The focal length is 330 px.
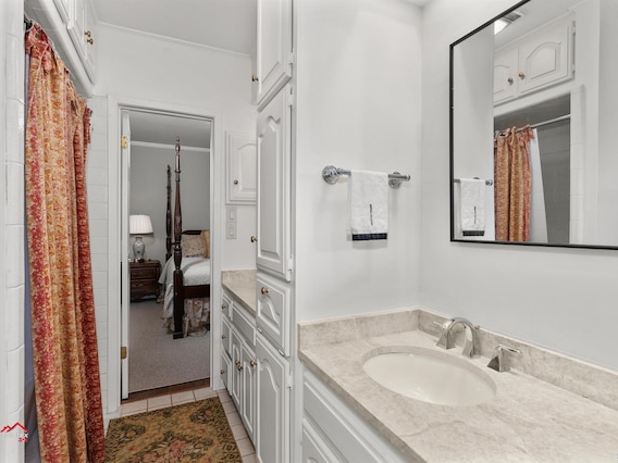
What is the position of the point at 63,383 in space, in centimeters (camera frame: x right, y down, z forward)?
(-110, 68, 152)

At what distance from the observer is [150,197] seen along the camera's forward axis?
5.77 m

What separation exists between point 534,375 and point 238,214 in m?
2.17

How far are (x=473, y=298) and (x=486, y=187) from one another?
16.4 inches

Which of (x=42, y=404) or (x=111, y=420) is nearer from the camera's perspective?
(x=42, y=404)

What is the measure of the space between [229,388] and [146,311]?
305cm

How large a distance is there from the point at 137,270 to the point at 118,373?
327 cm

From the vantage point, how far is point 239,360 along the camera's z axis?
204 cm

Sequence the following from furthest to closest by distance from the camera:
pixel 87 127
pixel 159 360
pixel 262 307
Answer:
1. pixel 159 360
2. pixel 87 127
3. pixel 262 307

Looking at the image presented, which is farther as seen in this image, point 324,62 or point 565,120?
point 324,62

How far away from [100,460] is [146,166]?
4817 mm

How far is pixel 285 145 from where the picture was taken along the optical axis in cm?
126

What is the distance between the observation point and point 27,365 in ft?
4.08

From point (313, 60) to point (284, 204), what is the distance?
21.6 inches

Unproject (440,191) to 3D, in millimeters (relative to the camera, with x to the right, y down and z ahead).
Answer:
(550, -166, 1362)

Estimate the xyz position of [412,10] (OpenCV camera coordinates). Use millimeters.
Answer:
(458, -973, 1435)

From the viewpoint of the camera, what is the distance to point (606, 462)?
61 centimetres

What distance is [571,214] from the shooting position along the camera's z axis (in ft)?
3.01

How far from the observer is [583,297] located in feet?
2.93

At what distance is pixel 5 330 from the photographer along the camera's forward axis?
0.94m

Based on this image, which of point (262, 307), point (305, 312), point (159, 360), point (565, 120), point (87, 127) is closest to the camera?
point (565, 120)

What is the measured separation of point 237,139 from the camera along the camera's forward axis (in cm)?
264

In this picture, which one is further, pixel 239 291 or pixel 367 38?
pixel 239 291
